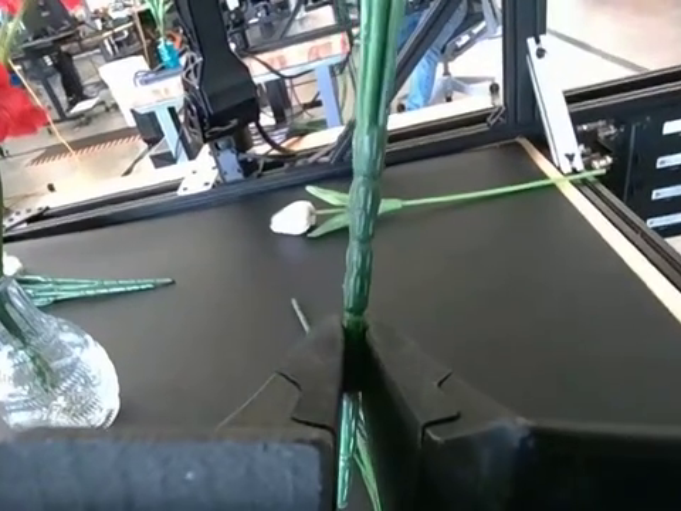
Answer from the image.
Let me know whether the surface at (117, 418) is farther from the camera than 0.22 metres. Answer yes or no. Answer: Yes.
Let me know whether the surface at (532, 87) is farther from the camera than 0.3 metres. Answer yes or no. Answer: Yes.
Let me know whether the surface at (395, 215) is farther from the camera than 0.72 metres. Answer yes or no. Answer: No.
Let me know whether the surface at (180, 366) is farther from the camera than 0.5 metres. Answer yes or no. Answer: No.
